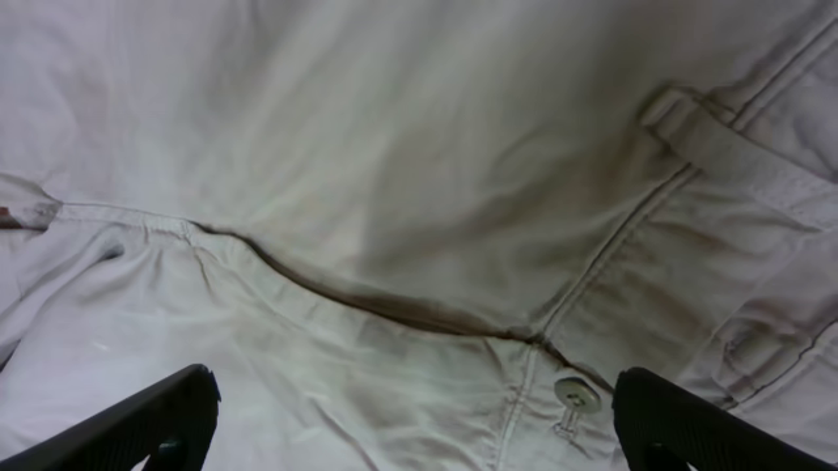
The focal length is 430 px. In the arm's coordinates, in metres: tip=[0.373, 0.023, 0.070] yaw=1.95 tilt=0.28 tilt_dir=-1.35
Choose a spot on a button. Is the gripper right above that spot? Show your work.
Button: pixel (578, 397)
Where the gripper would land: (471, 253)
Gap right in the image ≈ 0.046 m
Gap up in the image ≈ -0.053 m
Image right, in the arm's axes = (cos(yaw), sin(yaw)) = (cos(1.95), sin(1.95)) = (-0.370, 0.929)
Image up, in the arm's axes = (-sin(yaw), cos(yaw)) = (-0.929, -0.370)
Move = gap right × image right + gap up × image up = 0.046 × (-0.370, 0.929) + (-0.053) × (-0.929, -0.370) = (0.032, 0.062) m
Goal = tip + move = (0.373, 0.023) + (0.032, 0.062) = (0.405, 0.085) m
Distance to move = √(0.032² + 0.062²) = 0.070 m
Lined up (within 0.02 m)? 0.070 ≥ 0.02, so no
